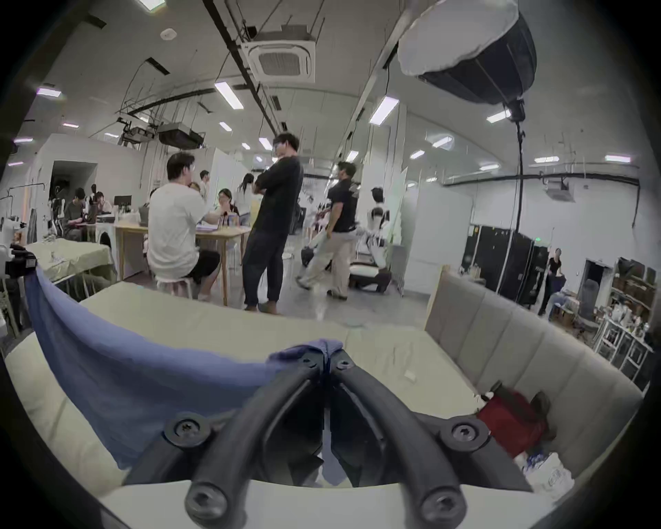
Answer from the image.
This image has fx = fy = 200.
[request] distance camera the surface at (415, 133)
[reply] 5.442 m.
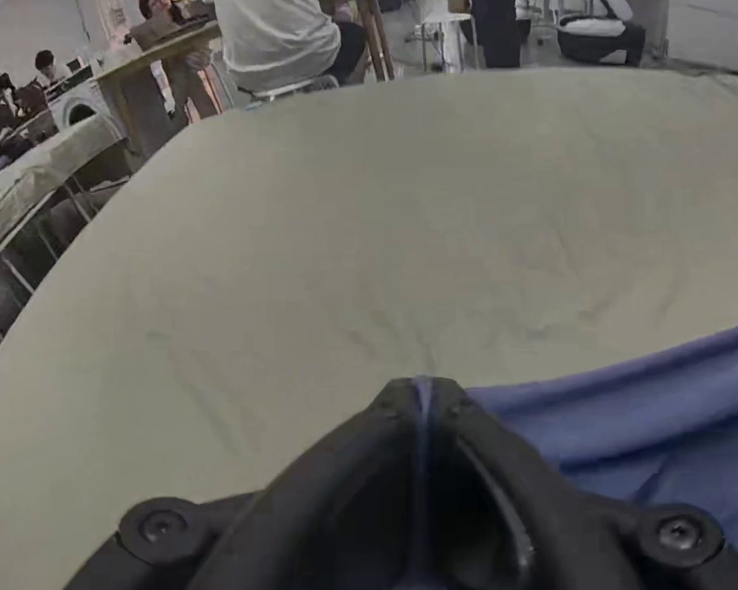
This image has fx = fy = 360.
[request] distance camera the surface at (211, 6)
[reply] 1.380 m.
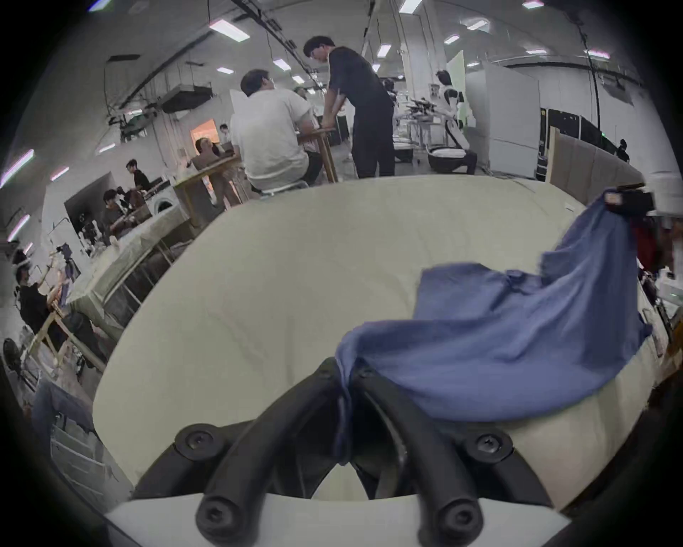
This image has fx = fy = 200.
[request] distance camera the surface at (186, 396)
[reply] 0.232 m.
